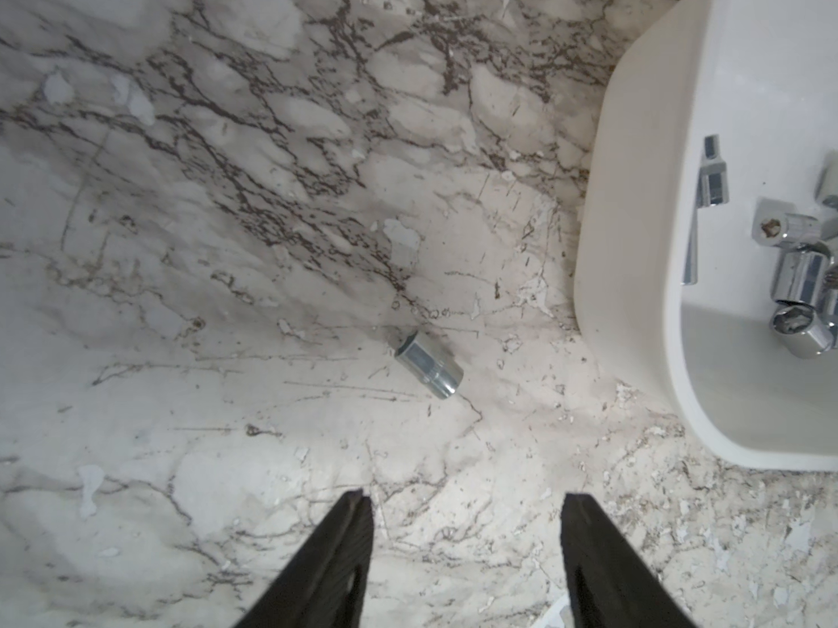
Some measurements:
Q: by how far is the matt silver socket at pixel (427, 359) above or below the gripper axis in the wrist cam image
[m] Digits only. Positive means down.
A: -0.005
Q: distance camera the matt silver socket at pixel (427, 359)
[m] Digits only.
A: 0.139
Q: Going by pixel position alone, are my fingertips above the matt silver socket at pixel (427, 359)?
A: no
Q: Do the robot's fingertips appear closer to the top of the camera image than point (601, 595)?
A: yes
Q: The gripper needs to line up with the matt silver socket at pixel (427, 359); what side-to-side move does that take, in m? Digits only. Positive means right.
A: -0.013
